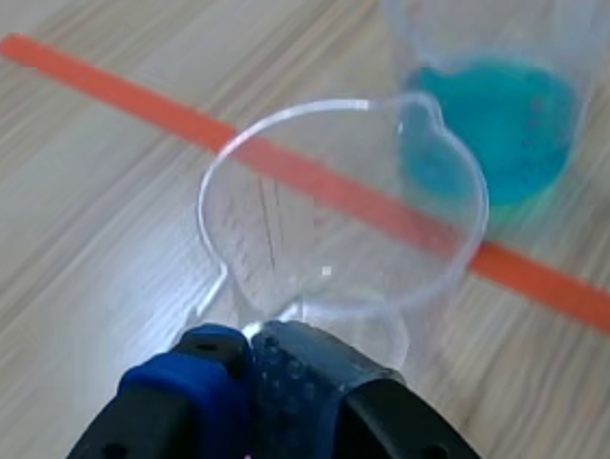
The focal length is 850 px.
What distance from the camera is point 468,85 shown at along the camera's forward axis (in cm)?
40.6

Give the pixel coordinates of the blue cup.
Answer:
(502, 70)

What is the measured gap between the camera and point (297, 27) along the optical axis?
50.3cm

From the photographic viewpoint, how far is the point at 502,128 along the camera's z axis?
0.390 m

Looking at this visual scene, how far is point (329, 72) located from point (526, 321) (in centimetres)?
18.3

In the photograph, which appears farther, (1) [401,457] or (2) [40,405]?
(2) [40,405]

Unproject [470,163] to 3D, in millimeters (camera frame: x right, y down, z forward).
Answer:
(69, -27, 378)

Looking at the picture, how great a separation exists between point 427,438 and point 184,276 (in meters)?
0.308

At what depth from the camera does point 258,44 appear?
19.40 inches

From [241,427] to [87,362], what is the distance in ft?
0.867

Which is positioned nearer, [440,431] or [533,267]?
[440,431]

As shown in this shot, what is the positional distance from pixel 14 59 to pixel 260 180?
0.752ft

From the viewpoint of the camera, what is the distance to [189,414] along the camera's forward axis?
8.5 cm

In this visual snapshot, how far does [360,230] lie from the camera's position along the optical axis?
39.7 cm

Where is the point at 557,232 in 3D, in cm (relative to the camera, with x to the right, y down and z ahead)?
(10.9, 0.3, 39.5)

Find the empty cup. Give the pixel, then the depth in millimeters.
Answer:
[342, 213], 401 millimeters

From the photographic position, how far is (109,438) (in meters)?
0.077

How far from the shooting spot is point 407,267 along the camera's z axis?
38.3 cm

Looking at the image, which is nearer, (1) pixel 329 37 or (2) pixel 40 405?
(2) pixel 40 405
